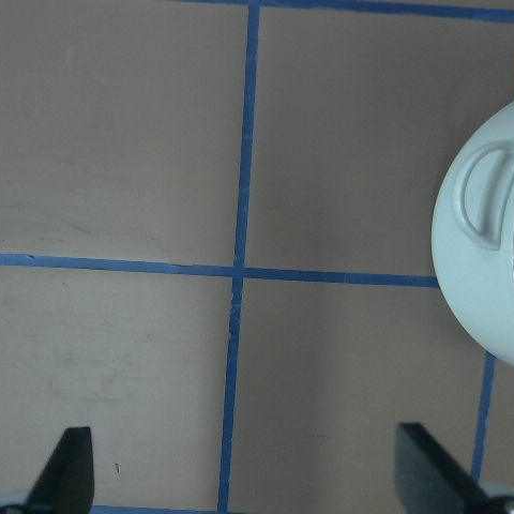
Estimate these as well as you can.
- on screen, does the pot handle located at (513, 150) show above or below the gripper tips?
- above
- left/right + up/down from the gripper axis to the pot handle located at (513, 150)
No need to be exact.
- right by 8 inches and up by 4 inches
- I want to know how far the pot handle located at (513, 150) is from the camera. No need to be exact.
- 13 inches
